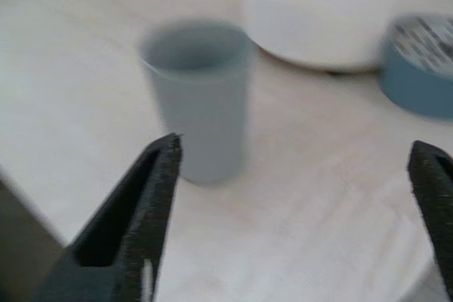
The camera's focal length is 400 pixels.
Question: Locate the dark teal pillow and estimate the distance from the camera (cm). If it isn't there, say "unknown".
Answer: unknown

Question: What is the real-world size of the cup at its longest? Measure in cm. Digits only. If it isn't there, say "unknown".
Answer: 13.8

